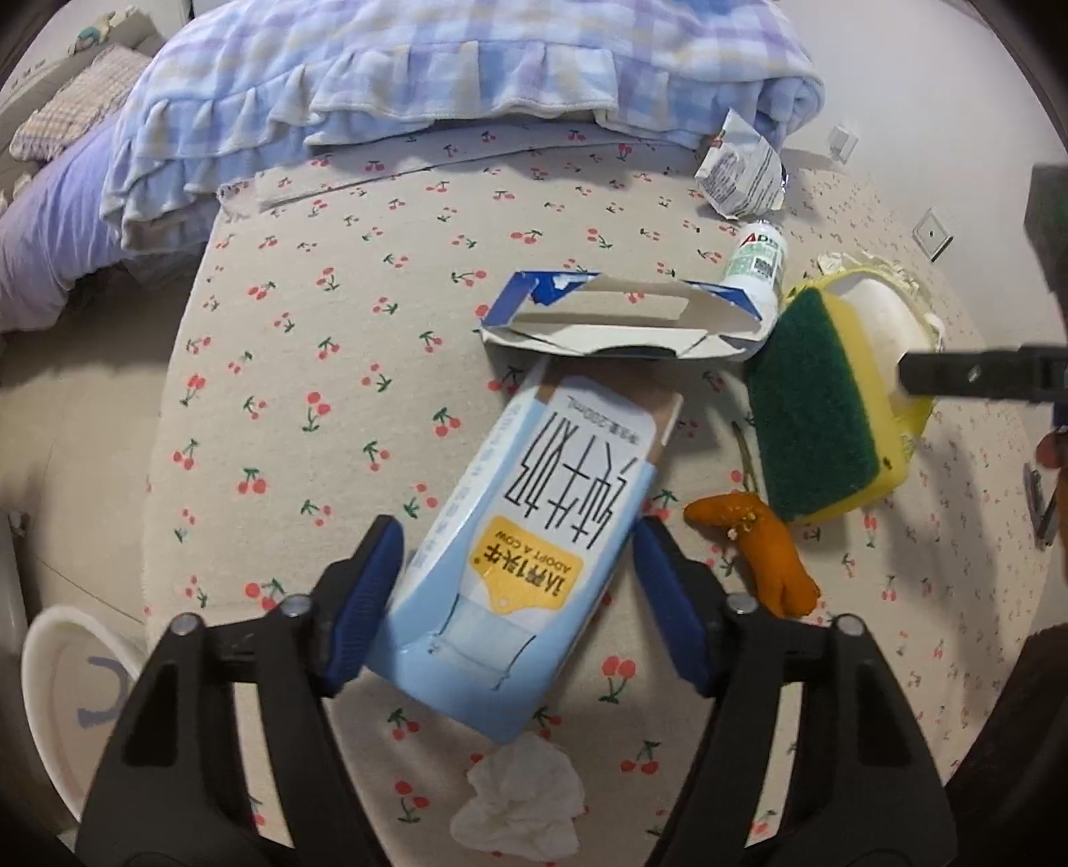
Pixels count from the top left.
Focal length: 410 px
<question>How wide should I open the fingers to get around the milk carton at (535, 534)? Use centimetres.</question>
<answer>5.0 centimetres</answer>
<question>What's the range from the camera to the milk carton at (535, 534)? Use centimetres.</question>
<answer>Approximately 10.6 centimetres.</answer>
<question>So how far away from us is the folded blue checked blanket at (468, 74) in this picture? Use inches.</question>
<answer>About 7.7 inches.</answer>
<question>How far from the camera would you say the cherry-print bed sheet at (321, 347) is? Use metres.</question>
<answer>Its depth is about 0.171 metres.</answer>
